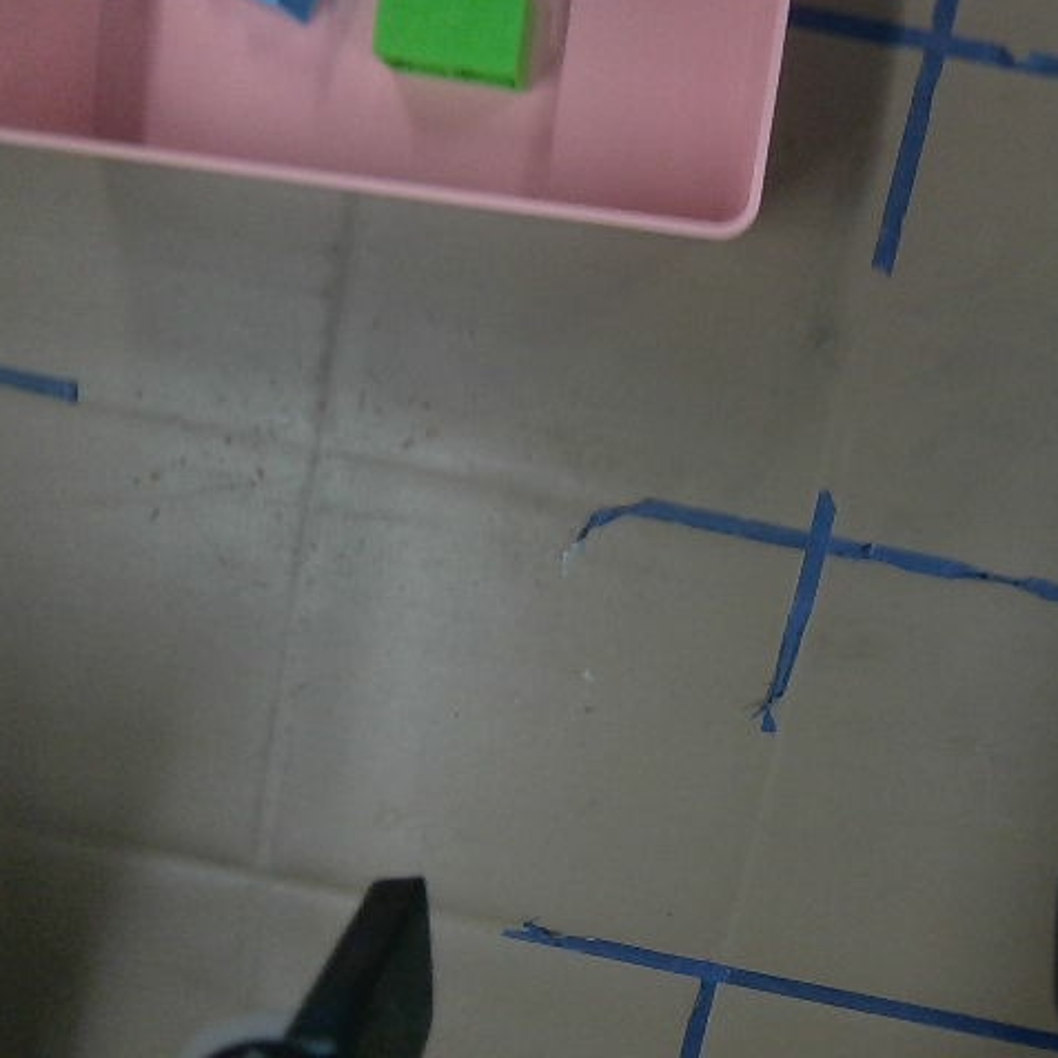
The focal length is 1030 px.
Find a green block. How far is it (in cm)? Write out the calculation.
Pixel: (458, 36)
Opposite edges: (375, 41), (529, 41)
Span in pixels = 529 - 375 = 154 px
Real span ≈ 6.6 cm
Depth = focal length × real span / span in pixels = 1030 × 6.6 / 154 = 44.1 cm
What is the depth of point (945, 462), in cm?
49.8
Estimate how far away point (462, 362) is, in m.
0.496
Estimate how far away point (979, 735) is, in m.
0.521
